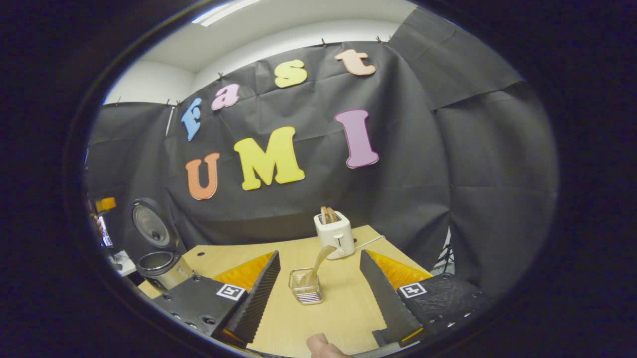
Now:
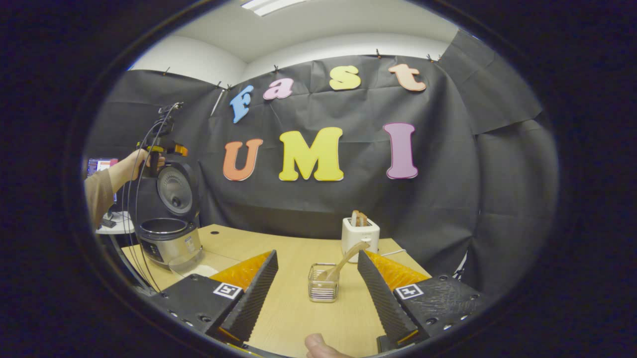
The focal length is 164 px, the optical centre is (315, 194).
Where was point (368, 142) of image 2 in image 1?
[322, 136]
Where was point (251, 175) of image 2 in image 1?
[217, 191]
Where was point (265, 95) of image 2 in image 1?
[213, 106]
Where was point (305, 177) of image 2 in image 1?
[268, 182]
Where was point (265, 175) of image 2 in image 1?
[229, 188]
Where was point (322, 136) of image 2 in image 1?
[275, 138]
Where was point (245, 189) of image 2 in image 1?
[214, 206]
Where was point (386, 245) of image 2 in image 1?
[364, 233]
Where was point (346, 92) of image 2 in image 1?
[293, 88]
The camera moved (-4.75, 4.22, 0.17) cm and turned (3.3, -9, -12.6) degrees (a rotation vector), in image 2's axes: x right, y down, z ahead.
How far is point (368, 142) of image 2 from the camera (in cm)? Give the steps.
Match in image 1: (322, 136)
Lens distortion: too large to triangulate
Depth ≈ 73.5 cm
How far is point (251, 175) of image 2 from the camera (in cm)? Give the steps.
Match in image 1: (217, 191)
Lens distortion: too large to triangulate
Depth ≈ 94.4 cm
